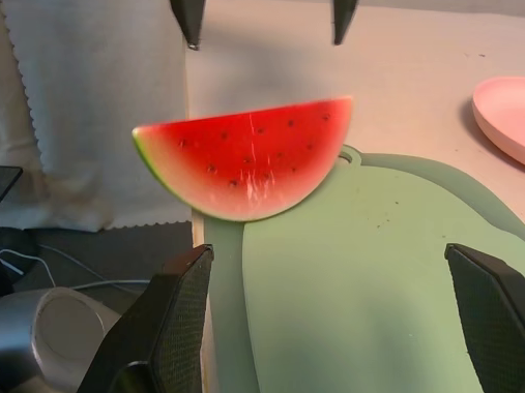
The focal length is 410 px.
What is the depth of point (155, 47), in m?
0.98
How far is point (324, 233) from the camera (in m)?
0.27
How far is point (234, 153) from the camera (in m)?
0.25
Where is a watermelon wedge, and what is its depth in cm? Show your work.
Location: (244, 167)
Edges: (158, 178), (339, 152)
Apparent size = √((339 − 158)² + (178 − 152)²) = 183 px
Actual size ≈ 11.4 cm
Depth = focal length × actual size ÷ apparent size = 410 × 11.4 ÷ 183 = 25.5 cm
